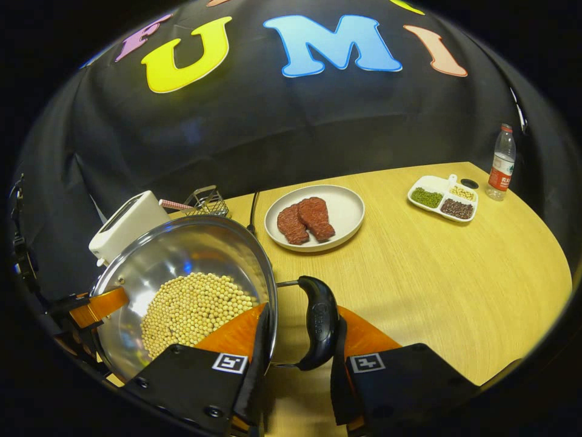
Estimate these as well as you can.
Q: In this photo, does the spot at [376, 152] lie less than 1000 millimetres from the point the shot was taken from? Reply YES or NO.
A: YES
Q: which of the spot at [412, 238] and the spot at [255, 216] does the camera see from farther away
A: The spot at [255, 216] sits farther back.
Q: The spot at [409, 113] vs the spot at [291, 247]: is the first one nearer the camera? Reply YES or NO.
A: NO
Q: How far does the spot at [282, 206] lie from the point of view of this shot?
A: Depth: 438 millimetres.
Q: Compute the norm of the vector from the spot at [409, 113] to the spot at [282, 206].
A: Close to 489 millimetres.
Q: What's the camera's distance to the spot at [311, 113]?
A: I'd estimate 450 millimetres.
